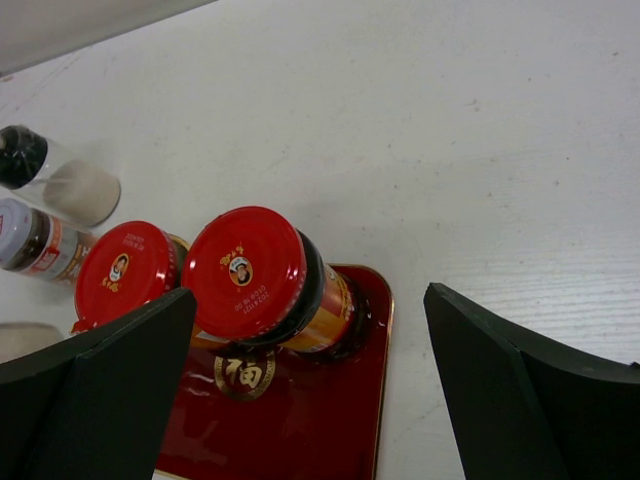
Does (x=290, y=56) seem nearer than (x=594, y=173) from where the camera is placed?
No

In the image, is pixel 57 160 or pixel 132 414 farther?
pixel 57 160

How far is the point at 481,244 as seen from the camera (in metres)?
0.291

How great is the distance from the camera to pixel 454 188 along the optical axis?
31.3cm

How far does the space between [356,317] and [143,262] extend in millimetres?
137

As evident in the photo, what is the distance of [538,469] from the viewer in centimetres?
7.2

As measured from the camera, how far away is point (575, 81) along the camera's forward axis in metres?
0.308

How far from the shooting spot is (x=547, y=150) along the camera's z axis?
0.297 m

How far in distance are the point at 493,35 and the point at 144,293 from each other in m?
0.349

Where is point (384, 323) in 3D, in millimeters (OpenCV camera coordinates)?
(46, 59, 284)

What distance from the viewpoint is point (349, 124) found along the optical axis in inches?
14.62

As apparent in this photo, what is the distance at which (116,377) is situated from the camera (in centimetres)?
9.4

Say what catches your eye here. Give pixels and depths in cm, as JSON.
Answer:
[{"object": "red-capped bottles", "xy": [125, 272], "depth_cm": 21.5}, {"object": "black-capped", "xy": [16, 155], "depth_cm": 36.0}, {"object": "gold emblem", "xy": [245, 375], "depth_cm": 31.8}]

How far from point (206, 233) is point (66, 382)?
134mm

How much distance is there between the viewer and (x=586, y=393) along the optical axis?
0.186ft

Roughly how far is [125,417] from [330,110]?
0.339 meters

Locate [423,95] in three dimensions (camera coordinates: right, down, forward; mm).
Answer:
(91, -127, 354)

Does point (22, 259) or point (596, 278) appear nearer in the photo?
point (596, 278)
